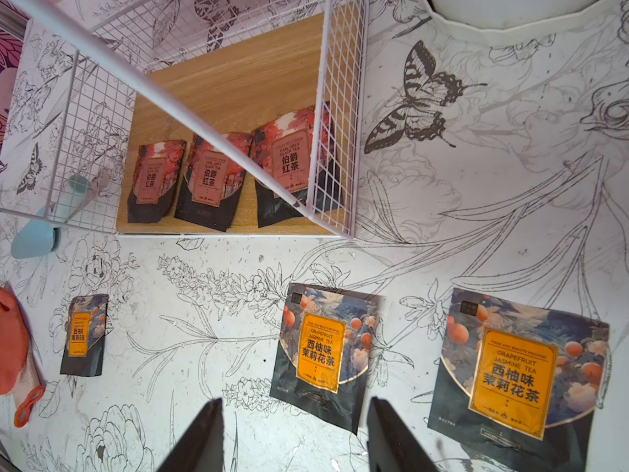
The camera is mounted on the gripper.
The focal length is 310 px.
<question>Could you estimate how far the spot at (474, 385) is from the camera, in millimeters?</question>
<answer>204</answer>
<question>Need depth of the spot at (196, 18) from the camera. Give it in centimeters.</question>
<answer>37.9</answer>
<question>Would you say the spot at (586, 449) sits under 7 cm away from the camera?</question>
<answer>nope</answer>
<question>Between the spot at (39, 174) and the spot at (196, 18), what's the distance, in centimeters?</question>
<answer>36.3</answer>
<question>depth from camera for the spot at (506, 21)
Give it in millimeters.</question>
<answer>214</answer>
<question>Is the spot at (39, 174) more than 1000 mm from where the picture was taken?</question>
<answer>nope</answer>
